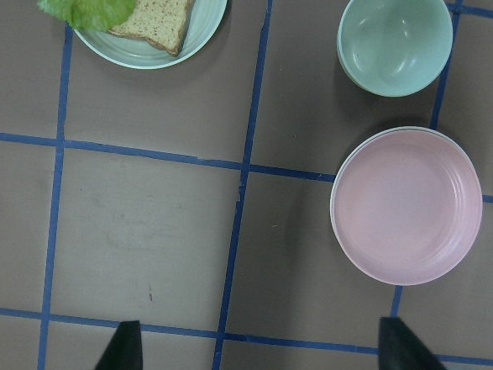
<question>Please find the distance between the pale pink plate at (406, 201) and the gripper's fingertips. Report lengths in metres. Roughly is fine. Leave out the unit.</question>
<answer>0.44</answer>
